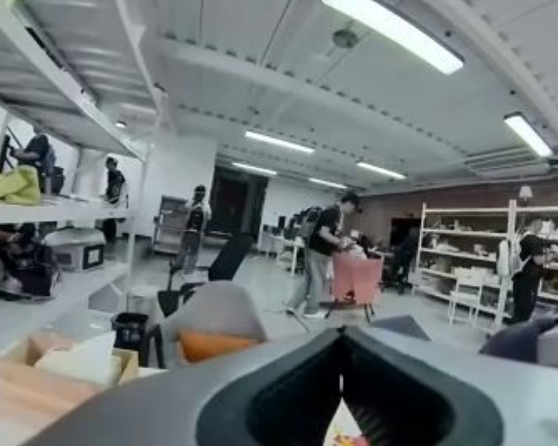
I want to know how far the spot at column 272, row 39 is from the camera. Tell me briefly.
Roughly 2.23 metres from the viewpoint.
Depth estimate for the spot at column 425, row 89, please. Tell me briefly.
Depth: 2.32 metres.
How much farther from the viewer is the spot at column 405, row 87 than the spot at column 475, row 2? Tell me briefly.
1.36 metres behind.
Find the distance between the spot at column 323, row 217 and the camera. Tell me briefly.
About 2.86 metres from the camera.
